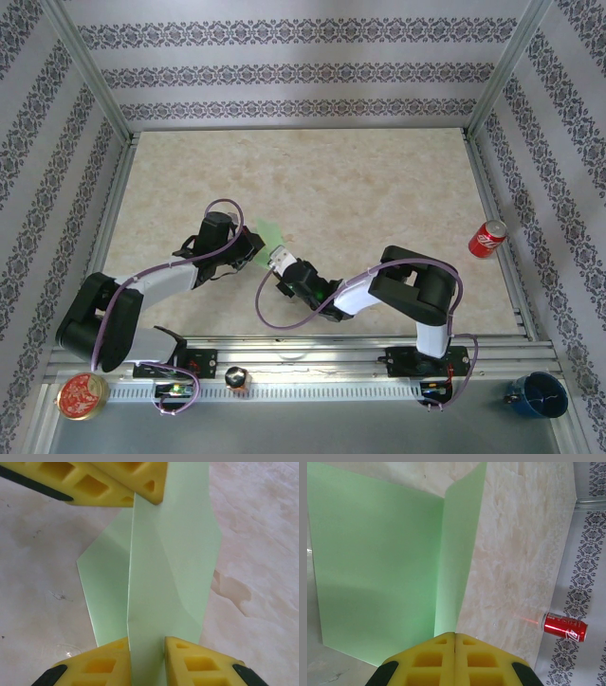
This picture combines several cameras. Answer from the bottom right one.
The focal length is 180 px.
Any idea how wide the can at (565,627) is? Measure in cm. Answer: ~6.4 cm
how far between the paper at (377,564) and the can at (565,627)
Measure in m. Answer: ~0.589 m
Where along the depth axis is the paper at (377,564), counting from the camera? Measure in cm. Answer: ~12.3 cm
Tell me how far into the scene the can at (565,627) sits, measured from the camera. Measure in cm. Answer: ~54.0 cm
